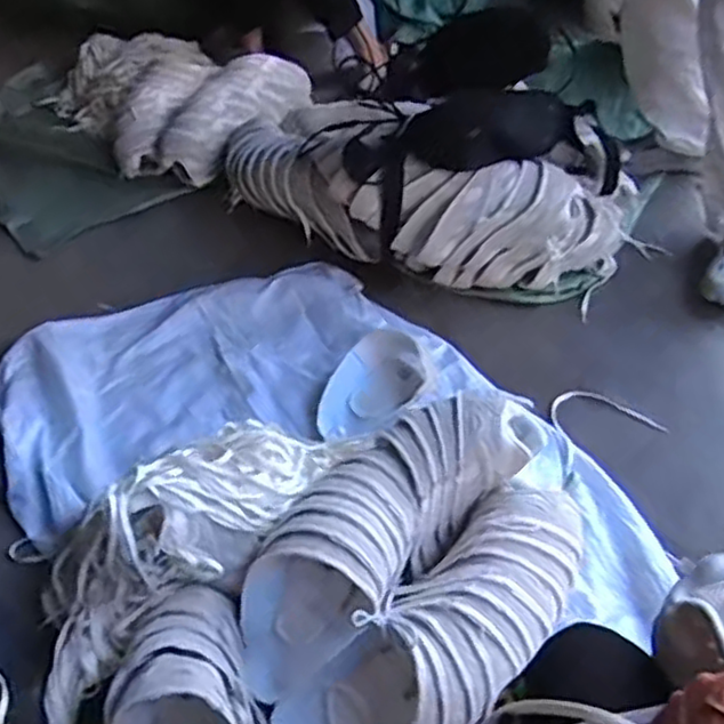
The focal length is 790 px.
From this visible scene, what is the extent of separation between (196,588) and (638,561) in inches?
23.75

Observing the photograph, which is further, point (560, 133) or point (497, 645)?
point (560, 133)

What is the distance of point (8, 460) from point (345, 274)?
2.280 feet

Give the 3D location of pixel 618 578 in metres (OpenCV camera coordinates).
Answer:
(0.355, 0.300, 1.074)

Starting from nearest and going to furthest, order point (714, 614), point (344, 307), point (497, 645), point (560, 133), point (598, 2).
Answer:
point (714, 614)
point (497, 645)
point (560, 133)
point (344, 307)
point (598, 2)

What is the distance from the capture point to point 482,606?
921mm

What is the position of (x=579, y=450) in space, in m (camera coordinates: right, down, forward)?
(0.337, 0.137, 1.206)

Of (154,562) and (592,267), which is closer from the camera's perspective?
(154,562)

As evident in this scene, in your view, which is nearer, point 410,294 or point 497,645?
point 497,645

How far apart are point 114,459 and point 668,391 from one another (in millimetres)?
911

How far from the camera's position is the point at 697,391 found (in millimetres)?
1225

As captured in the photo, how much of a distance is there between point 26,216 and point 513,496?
1.348 m

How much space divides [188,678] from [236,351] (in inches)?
27.71

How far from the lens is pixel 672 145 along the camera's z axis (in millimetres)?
1524

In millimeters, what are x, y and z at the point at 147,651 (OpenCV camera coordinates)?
(-254, 344, 928)

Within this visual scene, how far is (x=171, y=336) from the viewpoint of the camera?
150.6 centimetres

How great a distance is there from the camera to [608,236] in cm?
141.8

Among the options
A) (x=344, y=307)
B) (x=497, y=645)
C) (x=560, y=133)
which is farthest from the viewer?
(x=344, y=307)

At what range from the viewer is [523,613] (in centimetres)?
93.7

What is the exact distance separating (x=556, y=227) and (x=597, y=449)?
38.9cm

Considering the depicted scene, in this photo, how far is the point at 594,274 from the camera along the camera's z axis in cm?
143.9

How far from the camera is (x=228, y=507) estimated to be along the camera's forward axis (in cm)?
99.6

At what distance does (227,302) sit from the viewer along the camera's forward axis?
60.69 inches
